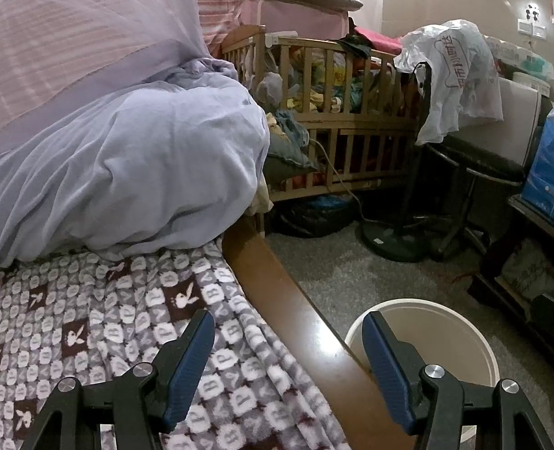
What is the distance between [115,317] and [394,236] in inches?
44.68

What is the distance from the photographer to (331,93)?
0.926 metres

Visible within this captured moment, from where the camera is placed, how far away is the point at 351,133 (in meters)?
1.046

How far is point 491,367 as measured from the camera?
292 mm

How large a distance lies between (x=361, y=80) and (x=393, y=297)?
2.733 ft

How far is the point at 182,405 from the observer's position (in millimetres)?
70

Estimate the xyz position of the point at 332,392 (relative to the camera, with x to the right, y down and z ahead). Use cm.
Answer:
(5.1, 15.4, 22.0)

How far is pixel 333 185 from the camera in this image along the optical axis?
3.753 feet

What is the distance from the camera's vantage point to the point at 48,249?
1.179ft

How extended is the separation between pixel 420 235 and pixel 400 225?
122 mm

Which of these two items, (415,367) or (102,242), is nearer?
(415,367)

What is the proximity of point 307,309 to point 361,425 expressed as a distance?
0.150 metres

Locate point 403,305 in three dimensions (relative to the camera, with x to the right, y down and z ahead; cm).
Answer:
(21.1, 13.1, 41.9)

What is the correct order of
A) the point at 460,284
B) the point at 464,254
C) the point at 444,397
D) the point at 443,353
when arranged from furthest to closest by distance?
the point at 464,254 → the point at 460,284 → the point at 443,353 → the point at 444,397

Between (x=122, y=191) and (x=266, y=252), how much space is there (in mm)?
219

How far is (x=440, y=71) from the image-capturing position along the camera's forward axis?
702 millimetres

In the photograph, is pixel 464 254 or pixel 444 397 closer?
pixel 444 397

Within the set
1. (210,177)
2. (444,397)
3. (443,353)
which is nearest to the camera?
(444,397)

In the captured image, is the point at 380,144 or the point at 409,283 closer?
the point at 409,283

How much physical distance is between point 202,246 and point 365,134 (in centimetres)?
92.2

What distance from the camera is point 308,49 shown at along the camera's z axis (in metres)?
0.812

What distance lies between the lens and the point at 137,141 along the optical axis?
310 millimetres

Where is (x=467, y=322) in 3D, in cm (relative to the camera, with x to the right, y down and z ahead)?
(32.3, 15.8, 36.9)
